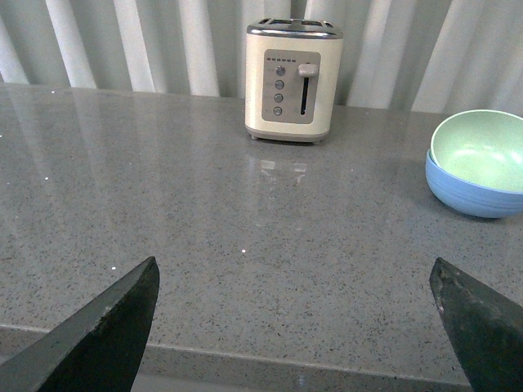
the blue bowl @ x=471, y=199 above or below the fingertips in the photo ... above
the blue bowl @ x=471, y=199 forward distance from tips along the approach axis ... 0.245 m
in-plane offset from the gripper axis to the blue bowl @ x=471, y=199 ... 0.233 m to the right and 0.116 m down
